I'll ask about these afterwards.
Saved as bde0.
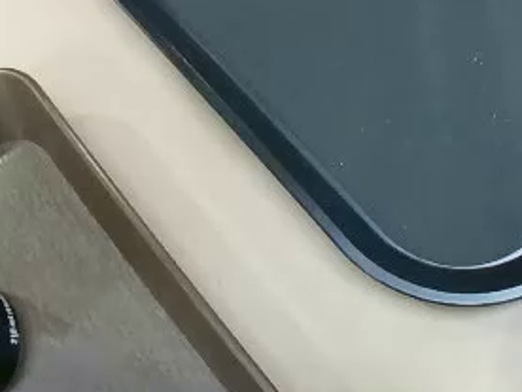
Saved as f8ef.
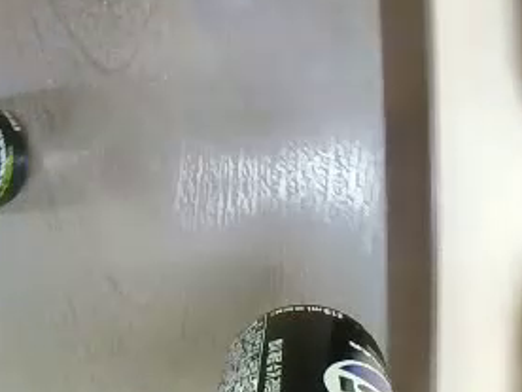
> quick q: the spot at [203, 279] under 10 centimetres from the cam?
Nope.
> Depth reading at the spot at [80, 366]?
30.4 centimetres.
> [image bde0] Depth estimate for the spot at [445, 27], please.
26.1 centimetres.
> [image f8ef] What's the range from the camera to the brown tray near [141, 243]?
29.8 centimetres.
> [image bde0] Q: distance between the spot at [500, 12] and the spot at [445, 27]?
2.4 centimetres.
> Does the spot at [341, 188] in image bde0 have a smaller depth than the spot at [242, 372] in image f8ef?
Nope.
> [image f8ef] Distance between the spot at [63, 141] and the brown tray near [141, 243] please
5.7 centimetres.
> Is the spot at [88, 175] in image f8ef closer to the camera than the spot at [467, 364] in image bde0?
Nope.
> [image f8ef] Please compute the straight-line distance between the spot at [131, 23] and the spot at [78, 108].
4.4 centimetres.
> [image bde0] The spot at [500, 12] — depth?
25.9 centimetres.
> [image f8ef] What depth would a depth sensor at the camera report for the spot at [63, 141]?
29.5 centimetres.
